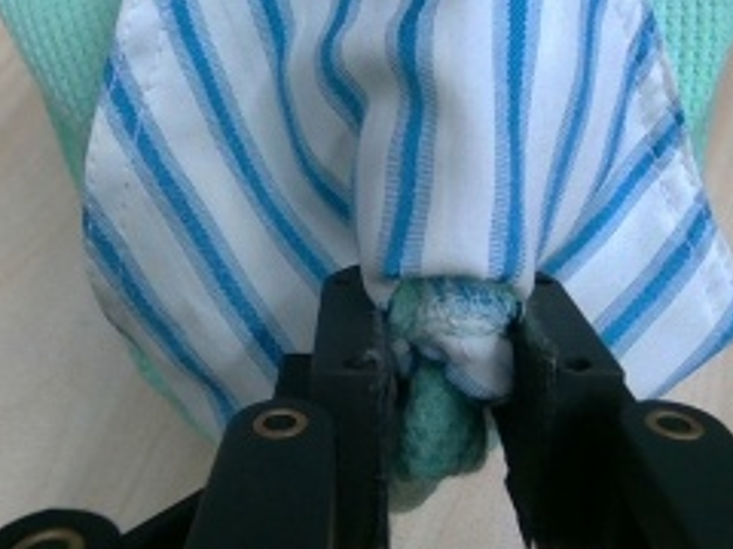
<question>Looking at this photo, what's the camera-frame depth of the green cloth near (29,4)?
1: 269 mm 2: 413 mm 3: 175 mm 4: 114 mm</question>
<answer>4</answer>
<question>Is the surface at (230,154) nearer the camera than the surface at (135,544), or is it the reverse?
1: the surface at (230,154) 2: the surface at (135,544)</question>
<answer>2</answer>
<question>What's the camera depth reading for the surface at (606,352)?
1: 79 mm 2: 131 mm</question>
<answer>1</answer>
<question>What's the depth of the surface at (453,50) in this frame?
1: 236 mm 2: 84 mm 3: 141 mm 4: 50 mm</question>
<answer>2</answer>
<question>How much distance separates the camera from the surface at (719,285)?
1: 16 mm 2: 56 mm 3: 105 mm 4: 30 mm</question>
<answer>3</answer>
